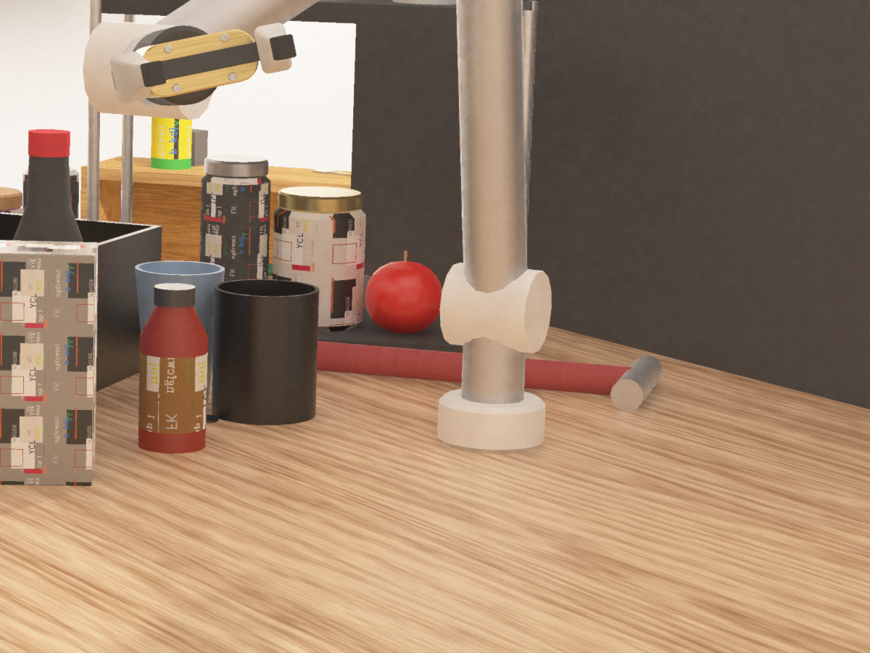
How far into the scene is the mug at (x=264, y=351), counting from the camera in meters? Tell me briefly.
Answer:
1.9 m or so.
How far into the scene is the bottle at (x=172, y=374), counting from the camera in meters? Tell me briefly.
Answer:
1.8 m or so.
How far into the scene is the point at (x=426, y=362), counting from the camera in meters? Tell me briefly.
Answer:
2.1 m or so.
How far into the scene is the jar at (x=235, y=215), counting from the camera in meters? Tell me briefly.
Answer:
2.2 m or so.
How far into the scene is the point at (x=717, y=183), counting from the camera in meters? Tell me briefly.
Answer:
2.2 m or so.
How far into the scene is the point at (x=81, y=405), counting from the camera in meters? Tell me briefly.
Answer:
1.7 m or so.
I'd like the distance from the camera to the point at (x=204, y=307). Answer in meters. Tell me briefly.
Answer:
Roughly 1.9 m from the viewpoint.
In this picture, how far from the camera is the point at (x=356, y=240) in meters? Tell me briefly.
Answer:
Looks like 2.2 m.
